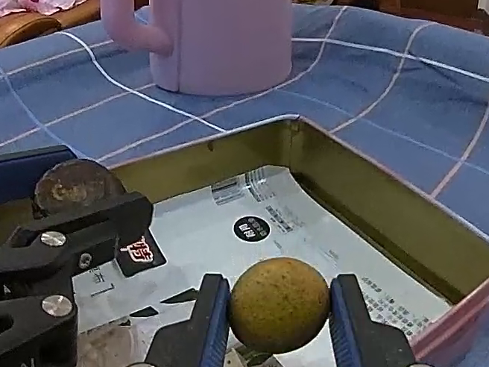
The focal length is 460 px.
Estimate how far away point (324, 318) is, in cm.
11.4
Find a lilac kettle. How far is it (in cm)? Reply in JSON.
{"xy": [218, 33], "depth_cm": 37.1}
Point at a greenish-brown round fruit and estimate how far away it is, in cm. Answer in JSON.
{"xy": [279, 296], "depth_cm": 11.0}
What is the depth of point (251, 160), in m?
0.26
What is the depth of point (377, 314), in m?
0.20
